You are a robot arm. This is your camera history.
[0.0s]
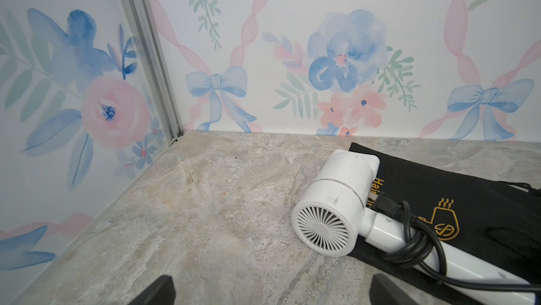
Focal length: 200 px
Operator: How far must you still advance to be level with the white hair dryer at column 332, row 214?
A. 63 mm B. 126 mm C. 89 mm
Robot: C.
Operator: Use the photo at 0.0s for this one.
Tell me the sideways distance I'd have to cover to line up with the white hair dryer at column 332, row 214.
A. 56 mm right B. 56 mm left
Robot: A.
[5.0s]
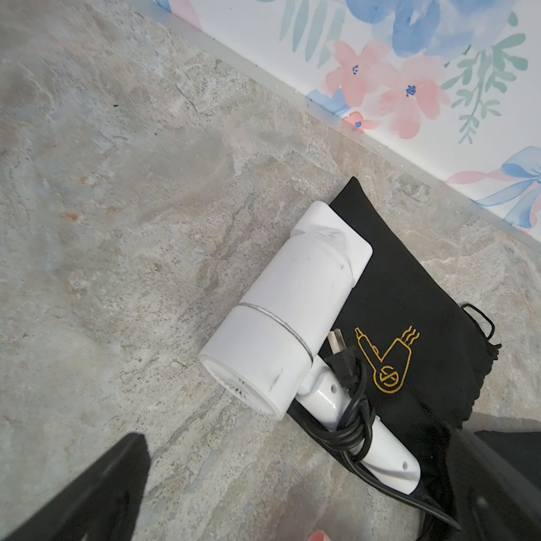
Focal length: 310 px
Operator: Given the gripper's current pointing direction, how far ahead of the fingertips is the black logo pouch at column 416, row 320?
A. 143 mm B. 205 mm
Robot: B.
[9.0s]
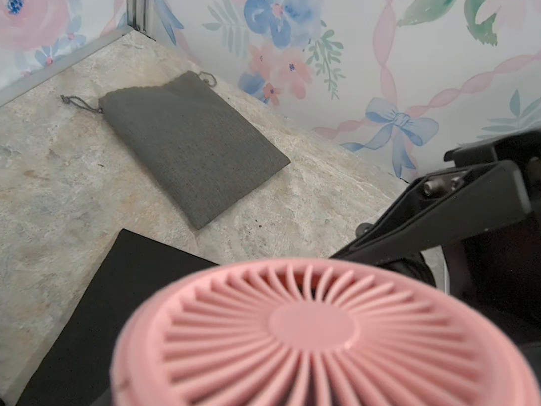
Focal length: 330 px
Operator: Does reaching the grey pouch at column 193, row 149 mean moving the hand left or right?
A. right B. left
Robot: B.
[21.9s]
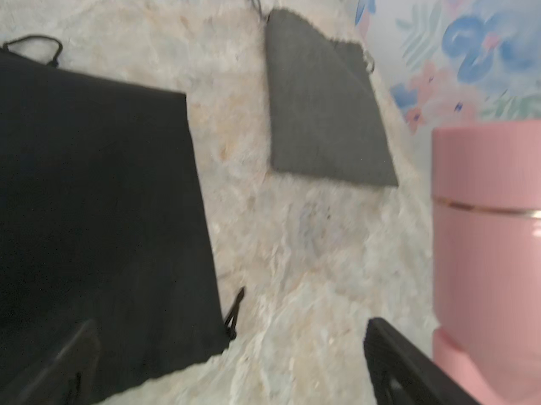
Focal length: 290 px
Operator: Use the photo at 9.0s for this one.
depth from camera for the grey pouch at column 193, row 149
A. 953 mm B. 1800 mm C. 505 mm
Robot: C.
